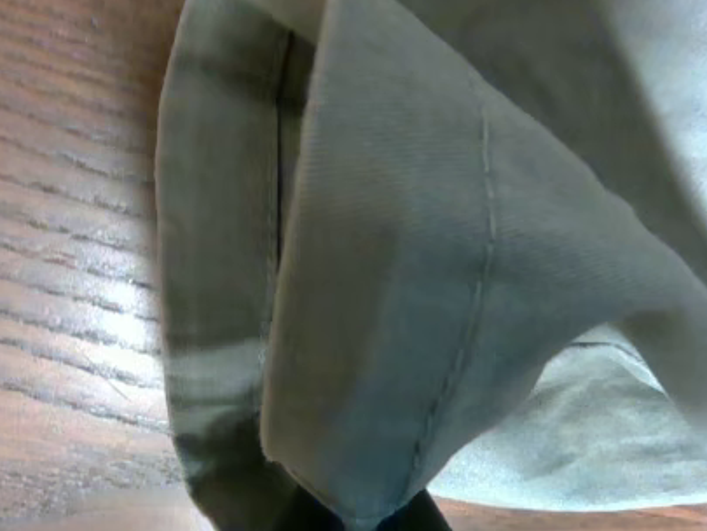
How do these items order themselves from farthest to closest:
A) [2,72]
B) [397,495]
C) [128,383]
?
[128,383], [2,72], [397,495]

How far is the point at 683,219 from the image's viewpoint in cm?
12.2

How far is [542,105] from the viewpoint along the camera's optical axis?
111 mm

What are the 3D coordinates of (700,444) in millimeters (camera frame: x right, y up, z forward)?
(89, -46, 141)

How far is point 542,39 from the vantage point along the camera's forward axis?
0.107 m

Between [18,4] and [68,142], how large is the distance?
0.075ft

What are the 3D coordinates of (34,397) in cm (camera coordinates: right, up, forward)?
(-6.6, -2.7, 11.6)

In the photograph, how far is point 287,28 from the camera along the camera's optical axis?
99 mm

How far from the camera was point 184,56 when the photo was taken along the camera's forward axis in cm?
9.8

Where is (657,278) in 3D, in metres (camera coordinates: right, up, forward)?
(0.067, -0.003, 0.123)

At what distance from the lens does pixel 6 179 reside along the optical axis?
0.335ft

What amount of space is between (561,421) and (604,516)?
0.129ft

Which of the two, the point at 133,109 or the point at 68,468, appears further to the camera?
the point at 68,468

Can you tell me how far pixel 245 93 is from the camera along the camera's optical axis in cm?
10.2

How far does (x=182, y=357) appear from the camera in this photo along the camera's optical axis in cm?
11.6

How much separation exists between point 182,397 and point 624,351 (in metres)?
0.099

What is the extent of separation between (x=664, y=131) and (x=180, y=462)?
12.5 centimetres

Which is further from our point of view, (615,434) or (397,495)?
(615,434)

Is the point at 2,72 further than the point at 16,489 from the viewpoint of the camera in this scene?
No

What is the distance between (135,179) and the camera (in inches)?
4.14

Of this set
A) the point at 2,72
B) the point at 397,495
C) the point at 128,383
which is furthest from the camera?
the point at 128,383

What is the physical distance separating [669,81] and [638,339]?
56 mm

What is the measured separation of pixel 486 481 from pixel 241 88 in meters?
0.104
